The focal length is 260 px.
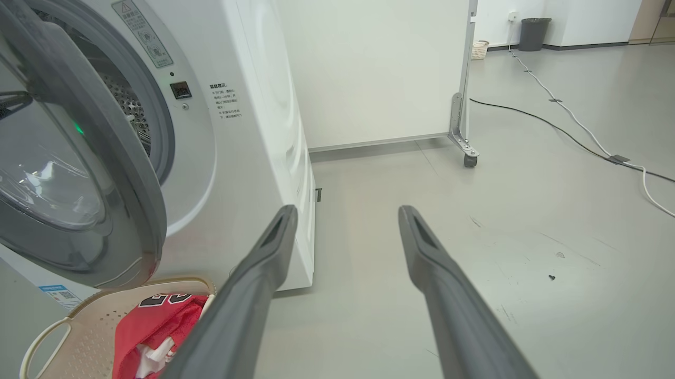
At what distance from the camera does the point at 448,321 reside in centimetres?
6.2

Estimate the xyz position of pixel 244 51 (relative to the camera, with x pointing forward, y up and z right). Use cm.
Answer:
(31.1, 16.6, -11.0)

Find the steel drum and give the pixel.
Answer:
(129, 113)

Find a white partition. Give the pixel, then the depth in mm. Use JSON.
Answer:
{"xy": [379, 68], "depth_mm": 865}

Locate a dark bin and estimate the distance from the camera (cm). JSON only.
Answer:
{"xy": [532, 32], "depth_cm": 241.6}

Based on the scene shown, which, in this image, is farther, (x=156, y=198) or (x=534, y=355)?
(x=534, y=355)

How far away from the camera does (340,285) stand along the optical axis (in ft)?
1.919

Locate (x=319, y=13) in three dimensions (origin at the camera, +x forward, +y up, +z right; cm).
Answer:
(76.3, 52.2, -4.9)

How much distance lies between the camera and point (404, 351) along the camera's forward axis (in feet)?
1.490

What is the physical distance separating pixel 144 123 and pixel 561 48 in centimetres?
333.4

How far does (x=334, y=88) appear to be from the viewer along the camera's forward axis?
2.950 feet

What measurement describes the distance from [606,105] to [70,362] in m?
2.091

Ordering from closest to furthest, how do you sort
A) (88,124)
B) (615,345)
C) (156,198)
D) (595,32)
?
(88,124), (156,198), (615,345), (595,32)

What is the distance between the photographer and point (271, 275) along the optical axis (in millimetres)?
76

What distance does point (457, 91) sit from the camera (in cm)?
92.4

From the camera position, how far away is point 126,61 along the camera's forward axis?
0.985 ft

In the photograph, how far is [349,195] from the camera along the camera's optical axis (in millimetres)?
874

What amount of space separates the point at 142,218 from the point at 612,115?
1.728 metres

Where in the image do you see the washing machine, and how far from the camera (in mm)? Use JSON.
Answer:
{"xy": [253, 131], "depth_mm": 348}

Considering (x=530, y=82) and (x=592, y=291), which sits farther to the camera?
(x=530, y=82)

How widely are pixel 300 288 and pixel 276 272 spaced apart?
1.809ft
